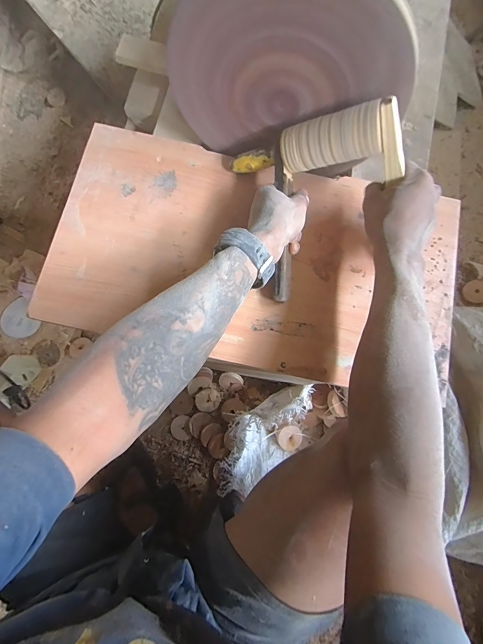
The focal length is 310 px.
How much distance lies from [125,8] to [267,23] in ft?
2.765

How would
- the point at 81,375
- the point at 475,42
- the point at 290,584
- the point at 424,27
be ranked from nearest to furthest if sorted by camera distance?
1. the point at 81,375
2. the point at 290,584
3. the point at 424,27
4. the point at 475,42

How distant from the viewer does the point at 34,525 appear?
17.8cm

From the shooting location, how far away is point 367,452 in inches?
10.62

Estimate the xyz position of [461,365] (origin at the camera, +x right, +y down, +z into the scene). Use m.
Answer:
(0.378, 0.075, 0.536)

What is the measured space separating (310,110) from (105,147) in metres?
0.288

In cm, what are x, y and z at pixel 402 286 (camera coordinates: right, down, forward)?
(16.3, -3.6, 31.5)

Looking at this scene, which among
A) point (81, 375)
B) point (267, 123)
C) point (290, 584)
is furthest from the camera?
point (267, 123)

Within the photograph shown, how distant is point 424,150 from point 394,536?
21.80 inches

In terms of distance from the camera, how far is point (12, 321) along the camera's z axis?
74.1 cm

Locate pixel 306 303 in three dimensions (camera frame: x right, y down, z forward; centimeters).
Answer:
(8.6, -2.4, 40.9)

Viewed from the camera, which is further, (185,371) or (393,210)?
(393,210)

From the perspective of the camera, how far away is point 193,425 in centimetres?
64.9

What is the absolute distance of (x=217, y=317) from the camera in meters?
0.291

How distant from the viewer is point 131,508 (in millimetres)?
584

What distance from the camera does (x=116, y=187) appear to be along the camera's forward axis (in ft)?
1.432

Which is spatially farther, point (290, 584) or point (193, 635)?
point (290, 584)

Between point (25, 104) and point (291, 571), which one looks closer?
point (291, 571)

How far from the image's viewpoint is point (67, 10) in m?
0.781

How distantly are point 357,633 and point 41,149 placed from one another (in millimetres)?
1136

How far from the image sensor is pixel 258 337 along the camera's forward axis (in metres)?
0.399

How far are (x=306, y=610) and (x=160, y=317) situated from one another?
339mm

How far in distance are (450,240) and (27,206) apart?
3.166 ft
